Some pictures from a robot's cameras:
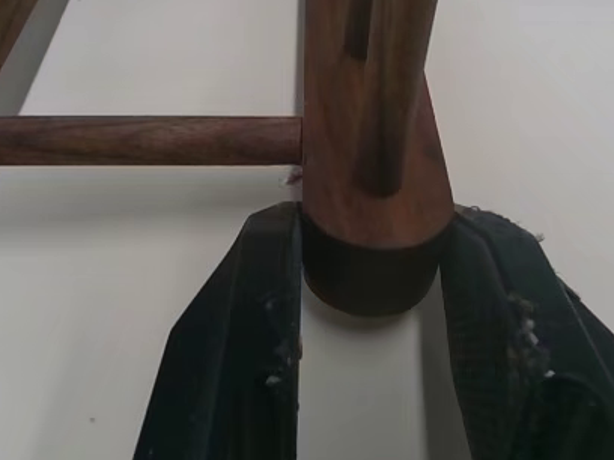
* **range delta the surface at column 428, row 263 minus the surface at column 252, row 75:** -4.0 cm
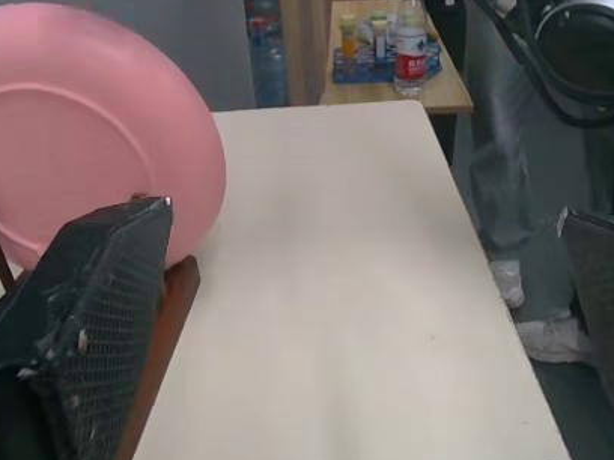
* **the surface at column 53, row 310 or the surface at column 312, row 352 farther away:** the surface at column 312, row 352
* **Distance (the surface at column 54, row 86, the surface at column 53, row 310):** 26.3 cm
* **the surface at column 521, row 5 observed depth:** 30.3 cm
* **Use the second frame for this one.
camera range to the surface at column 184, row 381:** 34.6 cm
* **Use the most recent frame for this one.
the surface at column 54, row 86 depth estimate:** 29.7 cm
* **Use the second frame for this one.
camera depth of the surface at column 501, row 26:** 32.7 cm
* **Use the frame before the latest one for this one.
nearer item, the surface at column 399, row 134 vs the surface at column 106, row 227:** the surface at column 399, row 134
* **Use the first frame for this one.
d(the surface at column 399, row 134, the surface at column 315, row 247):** 2.3 cm
